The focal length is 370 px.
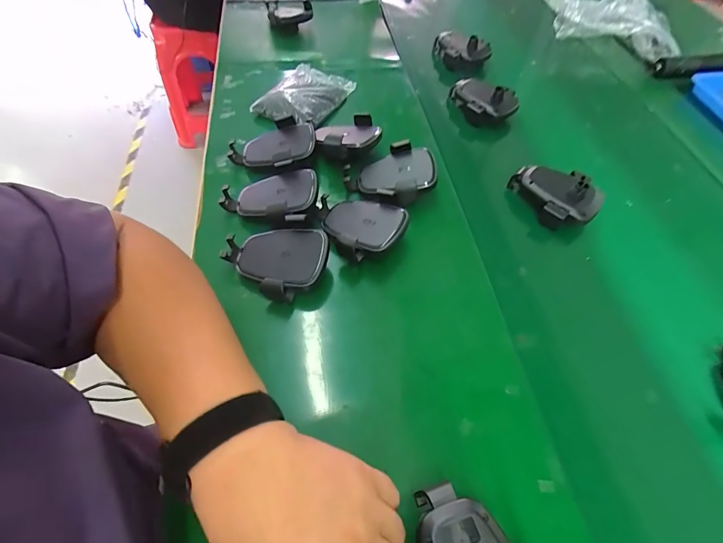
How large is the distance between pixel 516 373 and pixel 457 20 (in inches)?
33.11

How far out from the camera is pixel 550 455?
331 mm

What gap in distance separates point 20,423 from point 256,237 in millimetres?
276

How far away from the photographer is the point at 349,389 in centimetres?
35.5

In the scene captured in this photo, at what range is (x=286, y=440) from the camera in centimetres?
22.6

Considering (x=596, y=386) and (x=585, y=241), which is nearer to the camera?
(x=596, y=386)

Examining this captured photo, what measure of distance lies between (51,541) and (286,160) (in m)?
0.402

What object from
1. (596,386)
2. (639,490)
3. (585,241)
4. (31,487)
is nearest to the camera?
(31,487)

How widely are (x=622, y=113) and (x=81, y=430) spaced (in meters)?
0.823

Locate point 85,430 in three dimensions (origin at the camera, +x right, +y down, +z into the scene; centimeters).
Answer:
(-15.6, 9.0, 20.9)

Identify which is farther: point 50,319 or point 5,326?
point 50,319

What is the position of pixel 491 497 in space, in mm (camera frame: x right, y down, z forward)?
(109, 189, 311)

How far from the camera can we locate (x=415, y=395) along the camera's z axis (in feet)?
1.173

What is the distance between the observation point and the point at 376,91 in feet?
2.088

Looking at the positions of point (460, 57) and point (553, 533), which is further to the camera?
point (460, 57)

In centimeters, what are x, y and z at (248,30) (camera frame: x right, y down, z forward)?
(-26.2, -55.6, 85.7)

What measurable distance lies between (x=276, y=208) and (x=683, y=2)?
1.371 meters

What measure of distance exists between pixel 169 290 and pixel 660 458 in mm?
478

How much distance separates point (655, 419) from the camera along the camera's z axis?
15.05 inches

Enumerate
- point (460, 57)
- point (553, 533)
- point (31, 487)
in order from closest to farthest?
point (31, 487)
point (553, 533)
point (460, 57)

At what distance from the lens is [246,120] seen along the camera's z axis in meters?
0.594

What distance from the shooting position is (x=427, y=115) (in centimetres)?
62.8

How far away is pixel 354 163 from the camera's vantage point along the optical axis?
0.517 metres
